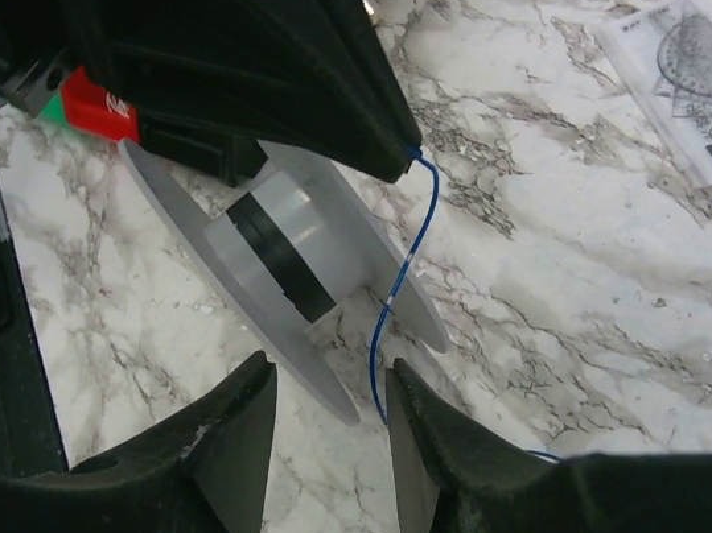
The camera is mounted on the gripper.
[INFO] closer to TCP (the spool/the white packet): spool
